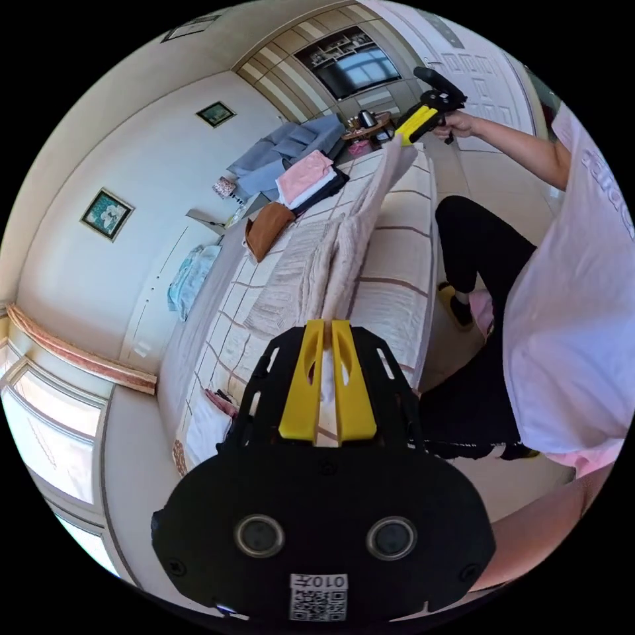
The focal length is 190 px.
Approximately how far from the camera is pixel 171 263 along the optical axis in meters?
1.77

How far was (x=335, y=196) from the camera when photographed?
76.7 centimetres

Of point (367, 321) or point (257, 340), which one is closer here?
point (367, 321)

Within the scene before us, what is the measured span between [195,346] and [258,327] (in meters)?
0.77

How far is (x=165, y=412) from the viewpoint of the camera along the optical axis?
1179 mm

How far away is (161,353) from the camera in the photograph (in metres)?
1.77

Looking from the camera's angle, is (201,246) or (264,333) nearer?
(264,333)

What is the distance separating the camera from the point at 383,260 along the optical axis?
471 millimetres

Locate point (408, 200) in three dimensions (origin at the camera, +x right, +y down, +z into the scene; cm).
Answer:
(30.4, -42.9, 51.6)

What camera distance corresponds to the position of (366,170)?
704 millimetres

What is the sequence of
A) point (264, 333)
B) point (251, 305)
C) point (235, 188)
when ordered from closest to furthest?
point (264, 333), point (251, 305), point (235, 188)

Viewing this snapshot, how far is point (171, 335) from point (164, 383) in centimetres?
61.1

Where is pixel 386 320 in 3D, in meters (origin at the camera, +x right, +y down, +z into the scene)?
(0.152, -0.009, 0.411)

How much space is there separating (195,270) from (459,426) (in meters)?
2.28

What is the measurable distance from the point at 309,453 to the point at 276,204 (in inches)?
44.02

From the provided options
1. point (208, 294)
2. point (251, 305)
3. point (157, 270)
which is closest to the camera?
point (251, 305)

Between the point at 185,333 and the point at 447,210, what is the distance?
1.93 metres

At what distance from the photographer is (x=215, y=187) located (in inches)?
73.44

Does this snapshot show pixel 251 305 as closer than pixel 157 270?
Yes

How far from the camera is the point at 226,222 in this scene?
2197mm

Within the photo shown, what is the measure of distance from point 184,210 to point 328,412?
9.171 ft

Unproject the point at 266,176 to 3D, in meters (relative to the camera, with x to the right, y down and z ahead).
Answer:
(-0.669, -1.836, 1.833)

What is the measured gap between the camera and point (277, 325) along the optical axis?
0.61 m
